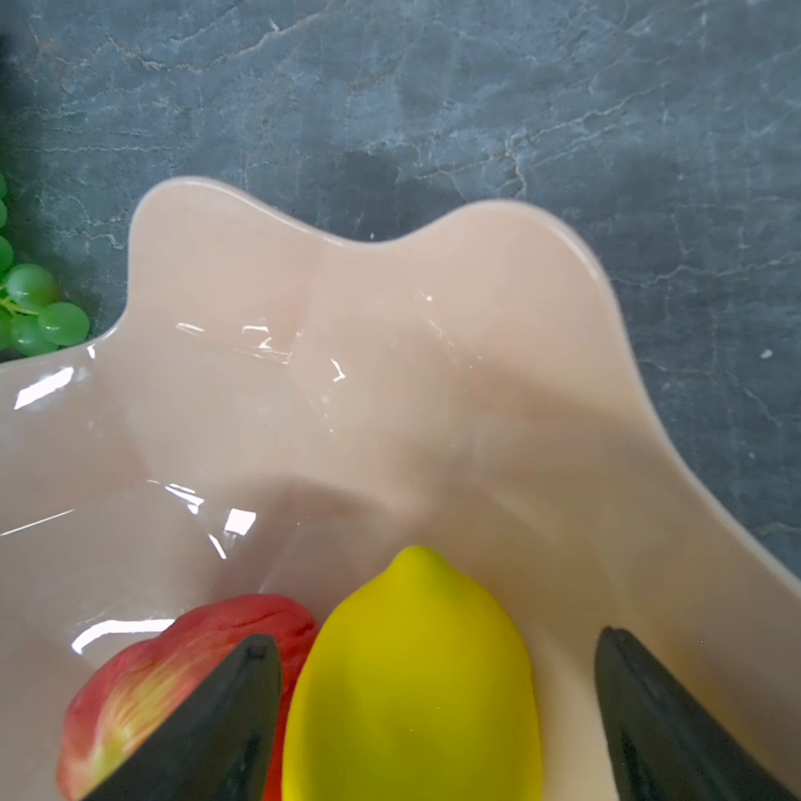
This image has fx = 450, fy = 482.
On the horizontal axis of the image, the fruit bowl at column 327, row 402 is positioned relative to the gripper on the left.
Between the glossy yellow lemon and the streaked red plastic apple, the one closer to the gripper's fingertips is the glossy yellow lemon.
the depth move for the fruit bowl at column 327, row 402 to reach the glossy yellow lemon, relative to the camera, is closer
Vertical direction in the photo, the fruit bowl at column 327, row 402 to the glossy yellow lemon: down.
